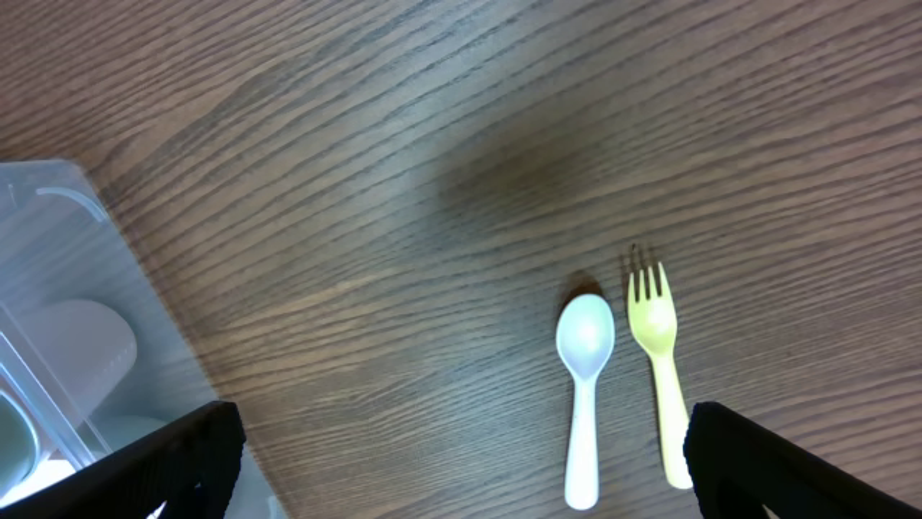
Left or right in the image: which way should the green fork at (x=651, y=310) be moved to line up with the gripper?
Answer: left
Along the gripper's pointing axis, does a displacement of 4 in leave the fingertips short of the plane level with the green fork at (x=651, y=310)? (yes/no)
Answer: yes
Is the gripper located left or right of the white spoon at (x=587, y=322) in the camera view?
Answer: left
